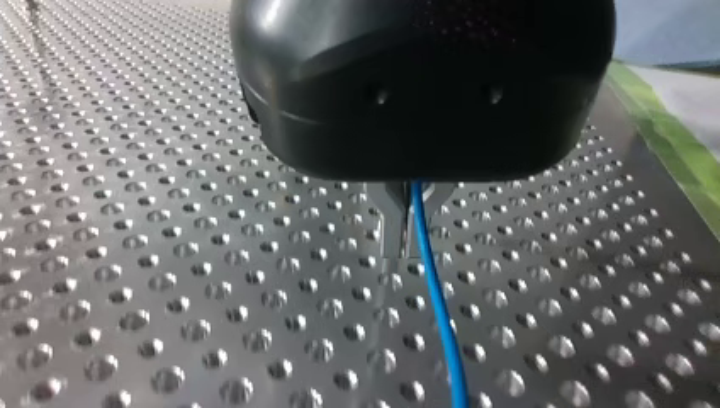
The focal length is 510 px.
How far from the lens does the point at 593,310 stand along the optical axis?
0.636 ft

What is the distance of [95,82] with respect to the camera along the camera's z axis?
1.131ft

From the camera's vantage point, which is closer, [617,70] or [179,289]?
[179,289]

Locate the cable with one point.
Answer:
(433, 281)

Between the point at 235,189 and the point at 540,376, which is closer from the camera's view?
the point at 540,376

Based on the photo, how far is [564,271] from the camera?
0.699 ft

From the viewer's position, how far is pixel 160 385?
14.5 centimetres

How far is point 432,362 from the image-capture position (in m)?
0.163

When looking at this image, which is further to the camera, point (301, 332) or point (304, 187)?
point (304, 187)

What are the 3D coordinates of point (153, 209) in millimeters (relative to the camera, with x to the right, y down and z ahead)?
(-90, -4, 221)

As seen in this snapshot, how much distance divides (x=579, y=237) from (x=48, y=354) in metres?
0.212

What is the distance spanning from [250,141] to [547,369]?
7.73 inches

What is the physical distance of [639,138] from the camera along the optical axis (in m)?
0.360

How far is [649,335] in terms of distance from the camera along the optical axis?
185mm

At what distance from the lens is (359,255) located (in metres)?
0.208

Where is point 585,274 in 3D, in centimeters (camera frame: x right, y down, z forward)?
(9.0, 2.2, 21.3)

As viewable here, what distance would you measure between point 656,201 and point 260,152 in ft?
0.704

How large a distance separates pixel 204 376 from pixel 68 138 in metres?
0.184
